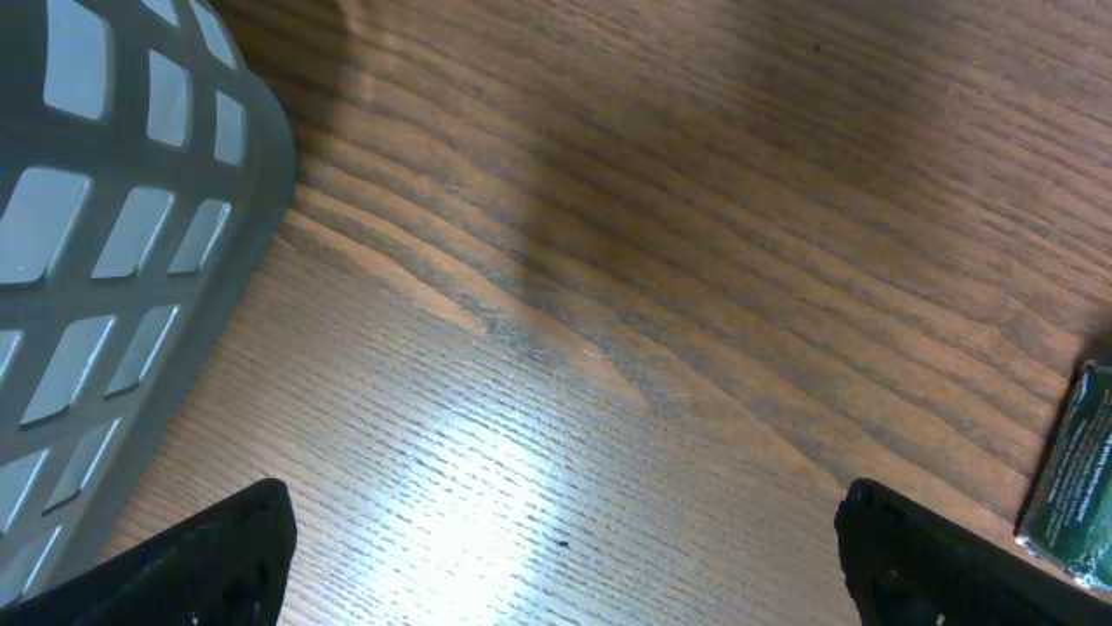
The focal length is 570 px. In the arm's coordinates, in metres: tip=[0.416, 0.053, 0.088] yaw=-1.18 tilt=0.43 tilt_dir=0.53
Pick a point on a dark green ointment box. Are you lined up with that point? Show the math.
Dark green ointment box: at (1064, 536)
Spot straight below the gripper: (576, 403)
Error right in the picture ≈ 0.151 m
Error up in the picture ≈ -0.034 m
Picture right, in the arm's axes = (cos(yaw), sin(yaw)) = (cos(-1.18), sin(-1.18)) = (0.381, -0.925)
Picture up, in the arm's axes = (-sin(yaw), cos(yaw)) = (0.925, 0.381)
Move = error right × picture right + error up × picture up = 0.151 × (0.381, -0.925) + (-0.034) × (0.925, 0.381) = (0.026, -0.153) m
Target = tip + move = (0.416, 0.053) + (0.026, -0.153) = (0.442, -0.100) m
Distance to move = √(0.026² + (-0.153)²) = 0.155 m
Lined up (within 0.02 m)? 0.155 ≥ 0.02, so no
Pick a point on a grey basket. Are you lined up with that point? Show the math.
Grey basket: at (148, 141)
Spot straight below the gripper: (576, 403)
Error right in the picture ≈ -0.089 m
Error up in the picture ≈ 0.069 m
Picture right, in the arm's axes = (cos(yaw), sin(yaw)) = (cos(-1.18), sin(-1.18)) = (0.381, -0.925)
Picture up, in the arm's axes = (-sin(yaw), cos(yaw)) = (0.925, 0.381)
Move = error right × picture right + error up × picture up = -0.089 × (0.381, -0.925) + 0.069 × (0.925, 0.381) = (0.030, 0.109) m
Target = tip + move = (0.416, 0.053) + (0.030, 0.109) = (0.446, 0.162) m
Distance to move = √(0.030² + 0.109²) = 0.113 m
Lined up (within 0.02 m)? 0.113 ≥ 0.02, so no
